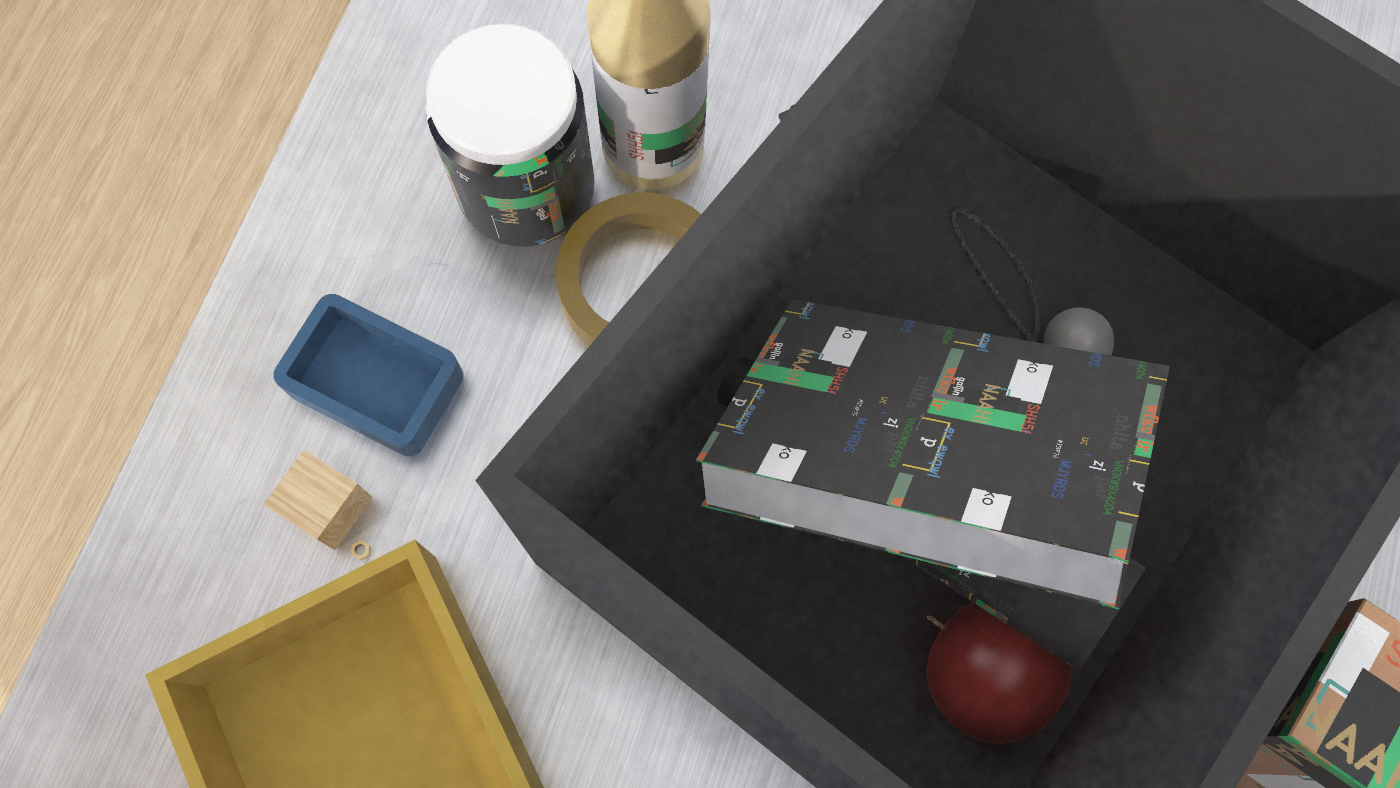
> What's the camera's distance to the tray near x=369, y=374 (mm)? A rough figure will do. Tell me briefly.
Around 715 mm.
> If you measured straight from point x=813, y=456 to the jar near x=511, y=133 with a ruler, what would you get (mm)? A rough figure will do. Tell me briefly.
They're about 238 mm apart.
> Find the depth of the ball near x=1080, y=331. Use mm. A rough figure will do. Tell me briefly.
It's about 691 mm away.
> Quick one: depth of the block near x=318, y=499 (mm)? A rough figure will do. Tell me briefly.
It's about 659 mm away.
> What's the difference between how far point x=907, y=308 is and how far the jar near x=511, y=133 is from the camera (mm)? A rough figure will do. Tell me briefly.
101 mm farther.
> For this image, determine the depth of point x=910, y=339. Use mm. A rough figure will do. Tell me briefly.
Approximately 617 mm.
